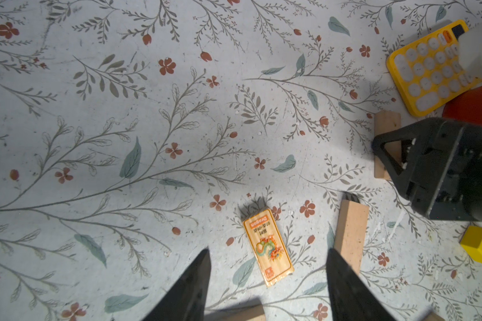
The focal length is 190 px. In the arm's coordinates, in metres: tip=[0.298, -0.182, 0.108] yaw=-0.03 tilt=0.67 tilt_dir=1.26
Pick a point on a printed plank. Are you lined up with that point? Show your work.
Printed plank: pixel (262, 234)
Going straight down, the gripper lands at: (246, 227)
Gap right in the image ≈ 0.015 m
Gap up in the image ≈ -0.007 m
Image right, in the arm's axes = (cos(yaw), sin(yaw)) = (cos(-0.03), sin(-0.03)) = (1.000, -0.030)
Image up, in the arm's axes = (-sin(yaw), cos(yaw)) = (0.030, 1.000)
Move = gap right × image right + gap up × image up = 0.015 × (1.000, -0.030) + (-0.007) × (0.030, 1.000) = (0.015, -0.007) m
New position = tip + move = (0.298, -0.182) + (0.015, -0.007) = (0.313, -0.189) m
Distance to move = √(0.015² + (-0.007)²) = 0.017 m
Lined up (within 0.02 m)? 0.017 < 0.02, so yes
